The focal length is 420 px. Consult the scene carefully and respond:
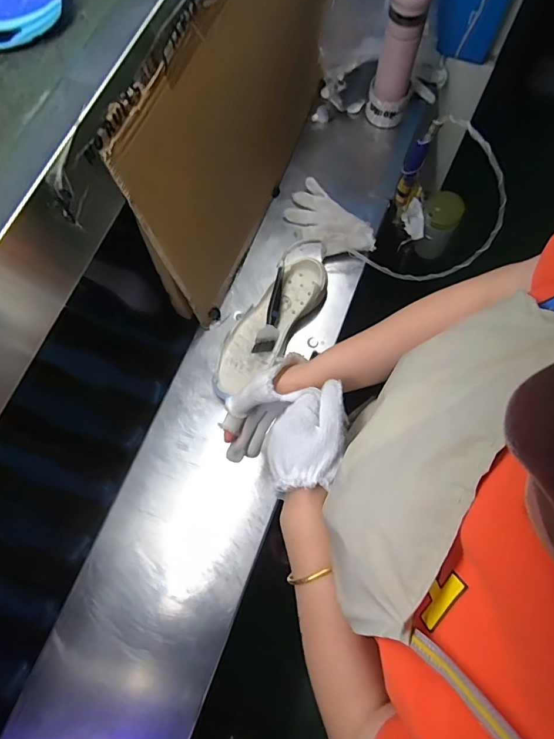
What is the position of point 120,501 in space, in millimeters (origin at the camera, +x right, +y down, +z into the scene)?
(-245, 208, 660)

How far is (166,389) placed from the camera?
0.75 m

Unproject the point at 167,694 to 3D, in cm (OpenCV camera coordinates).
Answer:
(-15.1, 45.0, 57.2)

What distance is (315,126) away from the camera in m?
0.93

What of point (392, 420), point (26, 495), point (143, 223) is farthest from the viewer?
point (26, 495)

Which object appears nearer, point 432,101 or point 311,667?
point 311,667

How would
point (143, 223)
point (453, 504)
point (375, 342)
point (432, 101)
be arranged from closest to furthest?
point (453, 504)
point (375, 342)
point (143, 223)
point (432, 101)

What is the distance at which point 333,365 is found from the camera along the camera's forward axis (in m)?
0.45

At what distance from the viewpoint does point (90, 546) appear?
67.2 cm

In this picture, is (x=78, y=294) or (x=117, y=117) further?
(x=78, y=294)

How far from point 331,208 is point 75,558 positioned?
0.76 meters

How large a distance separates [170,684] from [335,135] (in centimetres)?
105.4

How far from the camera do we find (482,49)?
0.94m

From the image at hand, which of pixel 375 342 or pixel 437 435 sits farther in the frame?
pixel 375 342

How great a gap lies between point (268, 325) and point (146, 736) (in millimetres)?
611

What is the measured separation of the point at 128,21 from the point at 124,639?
729 millimetres

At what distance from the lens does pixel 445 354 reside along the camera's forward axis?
11.83 inches

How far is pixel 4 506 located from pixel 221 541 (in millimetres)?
375

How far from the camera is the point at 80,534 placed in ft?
2.27

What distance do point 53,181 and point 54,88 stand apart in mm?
87

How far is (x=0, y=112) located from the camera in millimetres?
360

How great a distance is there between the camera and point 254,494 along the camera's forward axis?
65.3cm

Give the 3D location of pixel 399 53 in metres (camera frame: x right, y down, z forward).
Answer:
(0.226, -0.578, 0.788)
